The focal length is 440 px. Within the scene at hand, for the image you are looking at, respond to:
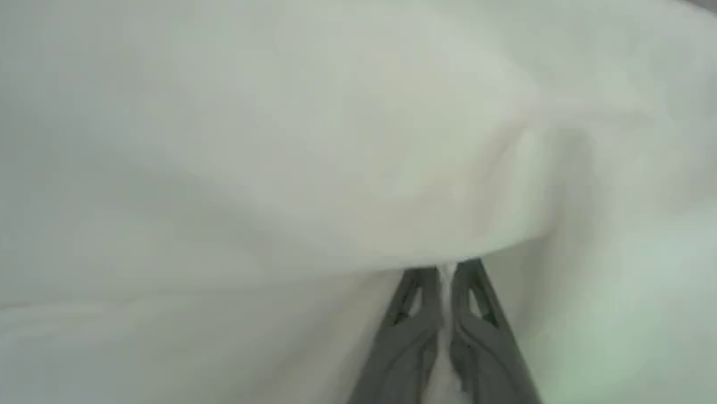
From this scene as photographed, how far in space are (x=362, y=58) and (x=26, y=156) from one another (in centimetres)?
8.2

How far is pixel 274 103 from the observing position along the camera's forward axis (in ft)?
0.372

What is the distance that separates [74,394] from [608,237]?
0.421 feet

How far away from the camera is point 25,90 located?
112mm

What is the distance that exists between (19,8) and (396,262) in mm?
109

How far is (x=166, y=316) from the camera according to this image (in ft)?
0.363

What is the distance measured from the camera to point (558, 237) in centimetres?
10.0

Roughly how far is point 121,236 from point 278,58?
57 mm

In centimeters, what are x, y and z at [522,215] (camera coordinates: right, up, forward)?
(4.0, -0.3, 10.3)

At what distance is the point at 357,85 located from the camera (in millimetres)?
115

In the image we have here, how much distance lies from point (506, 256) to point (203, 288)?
7.4 centimetres

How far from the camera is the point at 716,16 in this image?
0.120 meters

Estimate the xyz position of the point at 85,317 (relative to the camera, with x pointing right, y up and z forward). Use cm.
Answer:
(-6.3, -2.7, 11.1)

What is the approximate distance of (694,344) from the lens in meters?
0.097

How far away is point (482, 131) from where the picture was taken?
4.41 inches

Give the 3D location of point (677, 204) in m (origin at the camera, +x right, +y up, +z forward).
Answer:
(0.082, 0.000, 0.101)

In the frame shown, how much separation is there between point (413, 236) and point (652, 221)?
60mm

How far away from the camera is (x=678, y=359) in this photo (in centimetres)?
9.6
